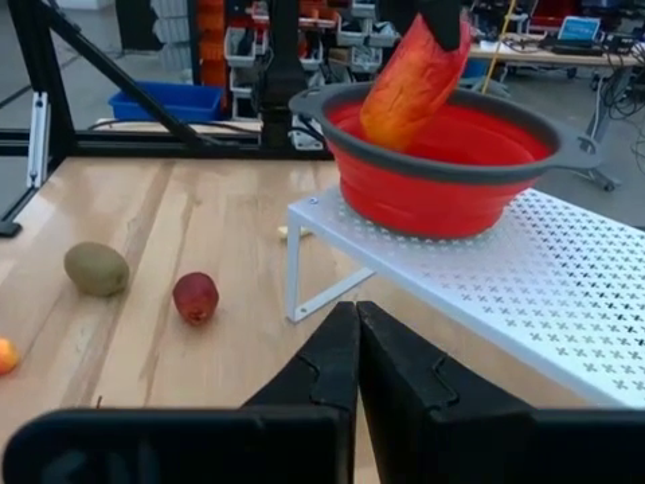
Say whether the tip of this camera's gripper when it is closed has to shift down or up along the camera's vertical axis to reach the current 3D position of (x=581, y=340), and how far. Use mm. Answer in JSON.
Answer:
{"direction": "down", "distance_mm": 43}

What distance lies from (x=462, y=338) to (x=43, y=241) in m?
0.511

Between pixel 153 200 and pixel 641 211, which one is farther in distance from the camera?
pixel 641 211

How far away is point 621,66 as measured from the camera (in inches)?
90.56

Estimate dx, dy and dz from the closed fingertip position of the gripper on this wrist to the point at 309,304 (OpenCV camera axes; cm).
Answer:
(-2.2, 5.0, 36.5)

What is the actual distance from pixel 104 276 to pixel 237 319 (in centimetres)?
14.5

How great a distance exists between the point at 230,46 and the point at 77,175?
5.795 feet

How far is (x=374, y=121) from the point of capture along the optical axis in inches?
13.86

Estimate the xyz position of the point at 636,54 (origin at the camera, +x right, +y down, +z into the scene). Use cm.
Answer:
(169.7, -101.5, 237.2)

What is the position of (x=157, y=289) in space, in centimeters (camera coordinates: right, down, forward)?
(-18.3, 5.3, 47.5)

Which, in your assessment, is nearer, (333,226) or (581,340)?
(581,340)

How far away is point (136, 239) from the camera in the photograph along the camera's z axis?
547 mm

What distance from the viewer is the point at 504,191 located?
297mm

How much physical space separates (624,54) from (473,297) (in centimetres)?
275.6

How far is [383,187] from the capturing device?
0.310 metres

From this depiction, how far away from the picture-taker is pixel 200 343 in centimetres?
41.8

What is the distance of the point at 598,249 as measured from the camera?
359 millimetres

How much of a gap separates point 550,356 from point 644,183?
10.802ft

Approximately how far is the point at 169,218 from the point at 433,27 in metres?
0.423

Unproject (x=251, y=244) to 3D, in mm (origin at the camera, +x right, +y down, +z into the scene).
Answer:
(-92, 3, 560)

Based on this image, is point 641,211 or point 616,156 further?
point 616,156

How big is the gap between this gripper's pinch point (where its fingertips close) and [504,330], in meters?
0.200

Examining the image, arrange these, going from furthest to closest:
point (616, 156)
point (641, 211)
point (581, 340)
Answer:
point (616, 156) → point (641, 211) → point (581, 340)

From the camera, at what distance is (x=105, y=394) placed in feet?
1.193

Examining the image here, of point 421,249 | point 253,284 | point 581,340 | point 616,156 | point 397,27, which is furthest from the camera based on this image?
point 616,156

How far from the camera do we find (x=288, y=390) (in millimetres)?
62

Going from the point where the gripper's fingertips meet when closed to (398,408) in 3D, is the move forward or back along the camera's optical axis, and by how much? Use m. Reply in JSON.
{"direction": "back", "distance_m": 0.040}
